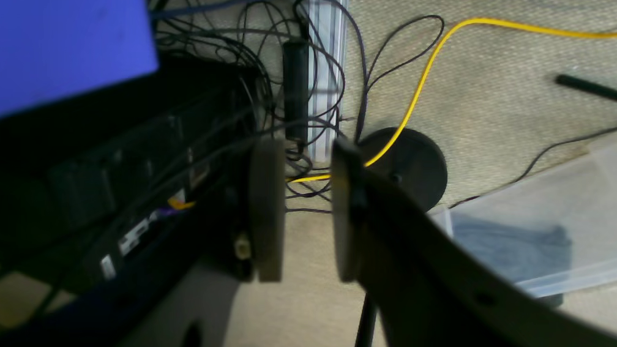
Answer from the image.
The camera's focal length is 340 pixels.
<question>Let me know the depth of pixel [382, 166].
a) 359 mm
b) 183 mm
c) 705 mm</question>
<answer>c</answer>
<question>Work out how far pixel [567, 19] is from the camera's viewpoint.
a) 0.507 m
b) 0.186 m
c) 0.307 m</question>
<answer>a</answer>
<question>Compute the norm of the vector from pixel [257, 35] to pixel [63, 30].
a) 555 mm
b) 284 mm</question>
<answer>a</answer>
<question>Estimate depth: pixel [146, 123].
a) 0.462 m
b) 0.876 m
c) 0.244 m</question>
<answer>a</answer>
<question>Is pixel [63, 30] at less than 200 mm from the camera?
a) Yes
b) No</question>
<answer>a</answer>
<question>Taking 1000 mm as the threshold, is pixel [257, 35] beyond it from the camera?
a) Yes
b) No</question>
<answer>b</answer>
